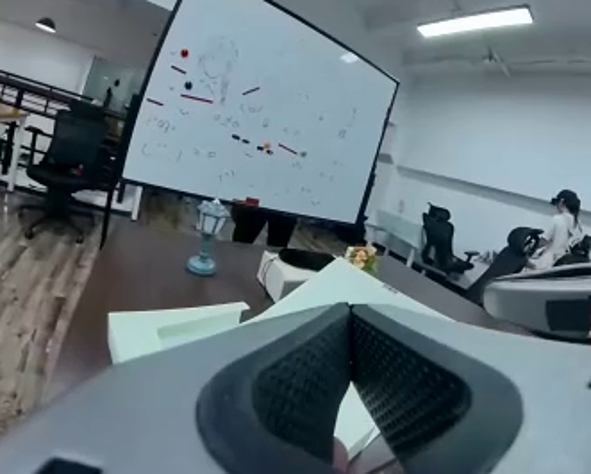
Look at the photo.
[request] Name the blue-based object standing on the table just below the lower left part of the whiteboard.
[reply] A small lantern-shaped ornament
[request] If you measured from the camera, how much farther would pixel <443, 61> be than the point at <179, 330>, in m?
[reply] 2.49
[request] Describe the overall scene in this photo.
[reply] The view is tilted and shows an office with a dark table in front of the camera, holding a small lantern-shaped ornament, pale green box-like pieces and a few other items. Behind the table stands a large whiteboard with faint writing and colored marks, with black office chairs on both sides of the room. A person in a dark cap is at the right, and dark textured gripper fingers fill the bottom of the view.
